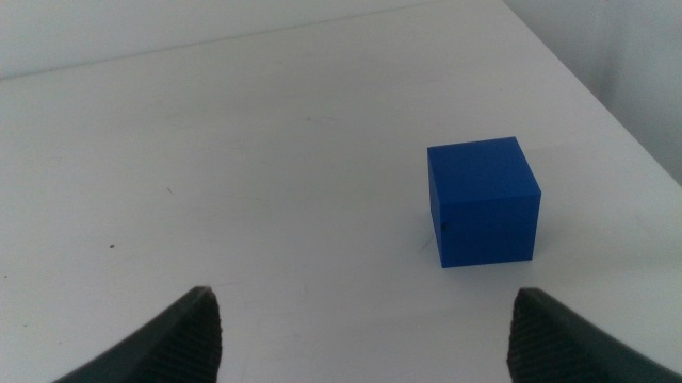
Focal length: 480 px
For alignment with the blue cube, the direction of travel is right.
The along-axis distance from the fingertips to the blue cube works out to 0.127m.
